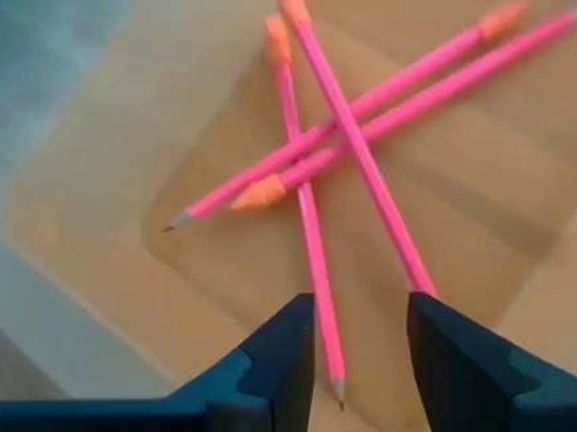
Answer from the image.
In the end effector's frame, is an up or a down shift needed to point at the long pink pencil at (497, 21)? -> up
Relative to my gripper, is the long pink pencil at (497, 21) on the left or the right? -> right
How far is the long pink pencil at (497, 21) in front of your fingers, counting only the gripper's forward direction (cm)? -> 11.7 centimetres
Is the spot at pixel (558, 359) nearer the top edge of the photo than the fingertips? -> no
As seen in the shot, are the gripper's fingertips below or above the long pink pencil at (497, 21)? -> below
